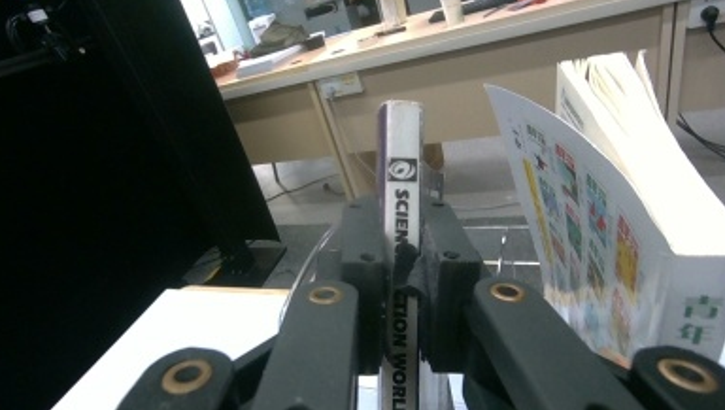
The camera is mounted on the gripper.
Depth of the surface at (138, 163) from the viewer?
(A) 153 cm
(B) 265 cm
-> (A)
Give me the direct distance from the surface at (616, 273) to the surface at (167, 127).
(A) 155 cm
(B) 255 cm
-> (A)
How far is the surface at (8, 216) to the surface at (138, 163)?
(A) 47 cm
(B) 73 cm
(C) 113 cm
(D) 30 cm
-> (A)
